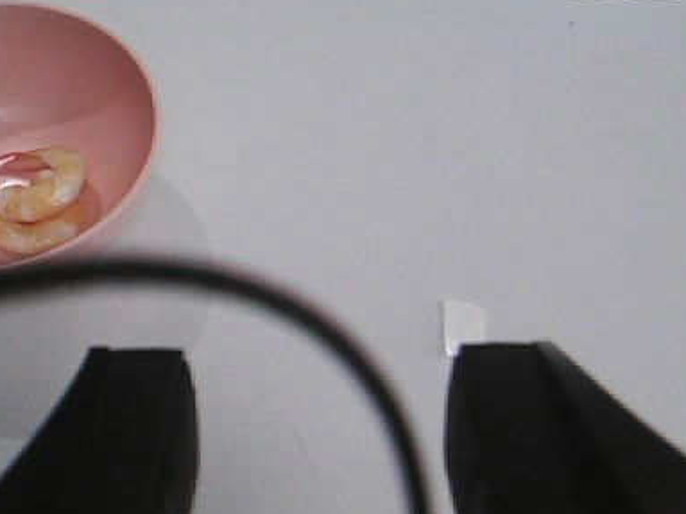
| true distance the point at [176, 319] to the point at [317, 54] | 17 centimetres. |
| true distance the point at [120, 260] to the point at [547, 235] | 20 centimetres. |
| true distance the point at [51, 305] to the point at [504, 355] | 31 centimetres. |
